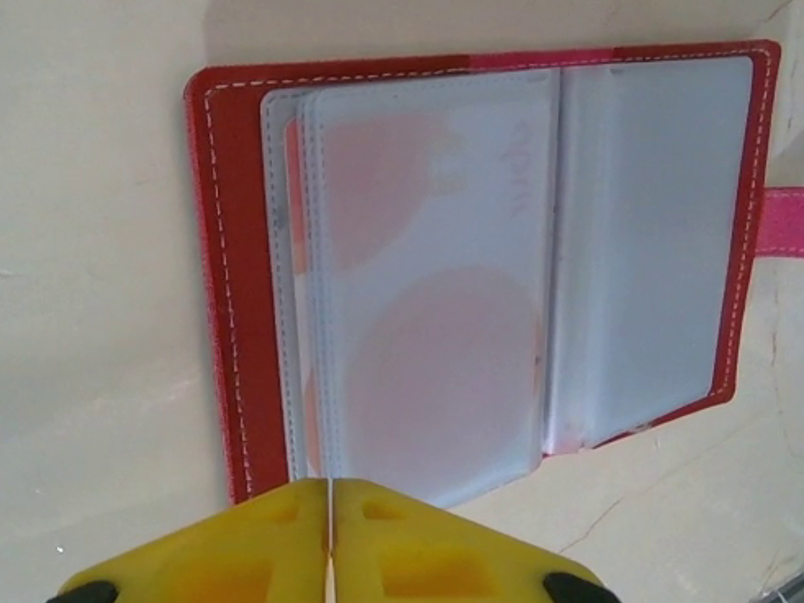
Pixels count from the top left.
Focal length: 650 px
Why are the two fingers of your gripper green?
Your gripper's fingers are actually yellow, not green.
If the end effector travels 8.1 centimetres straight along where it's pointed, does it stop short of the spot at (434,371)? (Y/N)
N
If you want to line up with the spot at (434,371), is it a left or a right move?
right
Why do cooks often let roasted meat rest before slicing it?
Resting helps the meat hold on to its juices when it is cut.
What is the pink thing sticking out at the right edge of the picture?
A strap with stitching
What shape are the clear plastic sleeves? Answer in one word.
Rectangular
